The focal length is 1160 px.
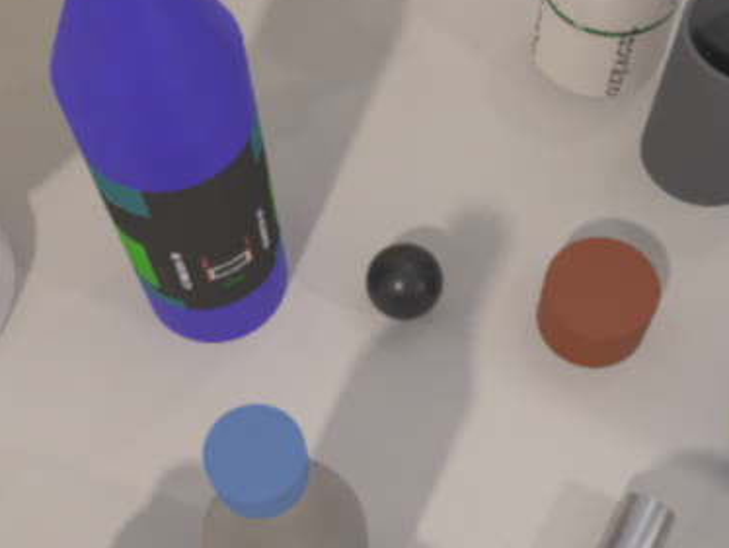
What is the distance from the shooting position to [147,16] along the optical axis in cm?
40.5

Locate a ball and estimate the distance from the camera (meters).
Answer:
[404, 281], 0.570 meters

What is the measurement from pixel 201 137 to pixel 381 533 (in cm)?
21.8

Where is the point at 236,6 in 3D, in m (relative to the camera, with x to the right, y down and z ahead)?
(-0.076, -0.159, 0.700)

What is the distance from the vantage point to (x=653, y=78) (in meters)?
0.667

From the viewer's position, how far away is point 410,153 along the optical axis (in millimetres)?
649

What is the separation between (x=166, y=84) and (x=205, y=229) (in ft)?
0.297

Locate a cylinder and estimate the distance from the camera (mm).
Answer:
(597, 301), 563 mm

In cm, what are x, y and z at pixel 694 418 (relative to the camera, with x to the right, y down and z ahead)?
(16.3, 7.1, 57.3)

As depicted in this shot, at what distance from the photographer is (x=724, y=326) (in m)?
0.595

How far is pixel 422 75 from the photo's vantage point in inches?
26.48

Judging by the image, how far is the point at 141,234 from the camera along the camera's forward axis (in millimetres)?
503

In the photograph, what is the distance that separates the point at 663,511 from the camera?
0.526m

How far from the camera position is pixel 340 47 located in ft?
2.242
